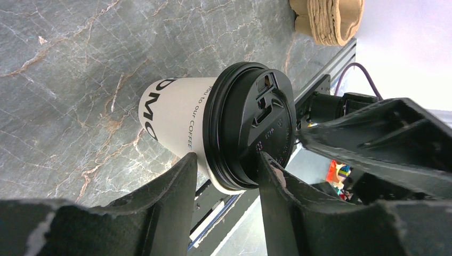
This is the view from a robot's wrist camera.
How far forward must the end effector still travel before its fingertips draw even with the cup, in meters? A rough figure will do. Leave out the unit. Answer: 0.01
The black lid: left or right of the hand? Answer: right
